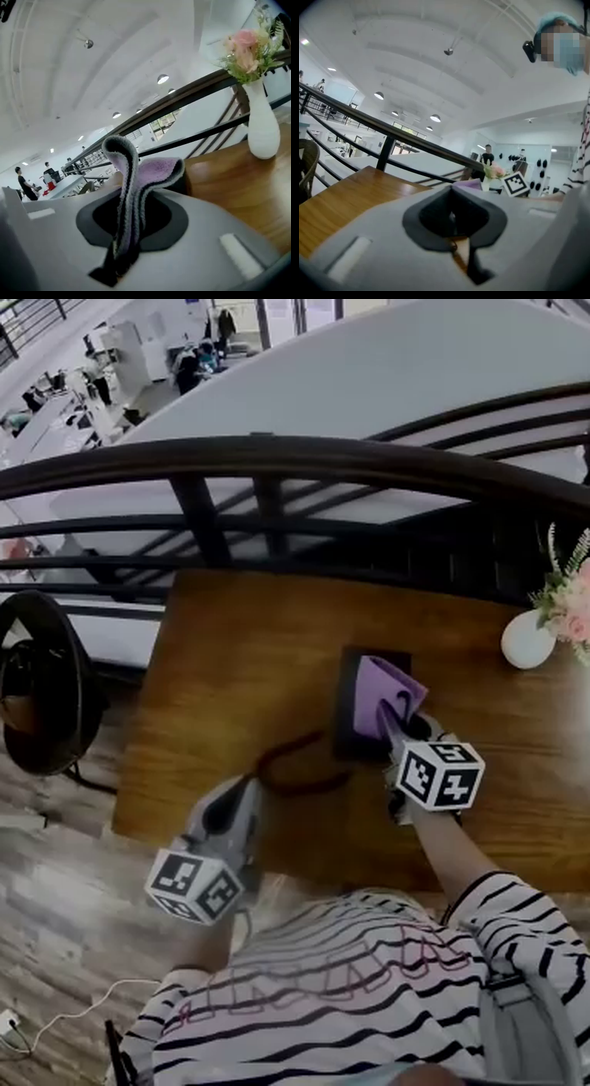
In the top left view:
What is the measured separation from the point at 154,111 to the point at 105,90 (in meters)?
4.92

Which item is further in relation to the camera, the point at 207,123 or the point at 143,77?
the point at 143,77

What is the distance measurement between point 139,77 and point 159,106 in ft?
16.70

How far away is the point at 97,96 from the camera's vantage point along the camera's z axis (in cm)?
400.2

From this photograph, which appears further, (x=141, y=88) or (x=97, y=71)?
(x=141, y=88)

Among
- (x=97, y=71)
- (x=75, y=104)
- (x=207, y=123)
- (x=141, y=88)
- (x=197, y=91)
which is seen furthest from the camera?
(x=141, y=88)

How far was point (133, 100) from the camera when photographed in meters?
6.17

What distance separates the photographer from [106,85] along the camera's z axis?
3597 mm

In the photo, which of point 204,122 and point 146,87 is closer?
point 204,122

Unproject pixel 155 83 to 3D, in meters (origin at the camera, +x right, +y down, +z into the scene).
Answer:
(0.781, -4.153, 5.076)

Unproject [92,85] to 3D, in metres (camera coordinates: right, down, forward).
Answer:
(-2.414, -2.844, 3.093)

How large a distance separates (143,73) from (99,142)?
16.373 feet

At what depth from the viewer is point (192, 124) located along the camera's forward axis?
1.82 metres

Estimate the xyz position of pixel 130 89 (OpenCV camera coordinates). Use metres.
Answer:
(-0.885, -3.483, 4.740)

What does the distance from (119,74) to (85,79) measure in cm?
156.9

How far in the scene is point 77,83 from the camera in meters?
2.50

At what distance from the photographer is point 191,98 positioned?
0.36 metres

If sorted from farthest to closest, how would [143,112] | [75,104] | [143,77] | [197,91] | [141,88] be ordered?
[141,88], [143,77], [75,104], [143,112], [197,91]

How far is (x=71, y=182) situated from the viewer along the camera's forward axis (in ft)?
2.80

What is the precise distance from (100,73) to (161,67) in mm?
3218

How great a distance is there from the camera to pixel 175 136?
204.2 cm

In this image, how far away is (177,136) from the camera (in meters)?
2.03

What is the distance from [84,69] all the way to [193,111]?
12.930ft
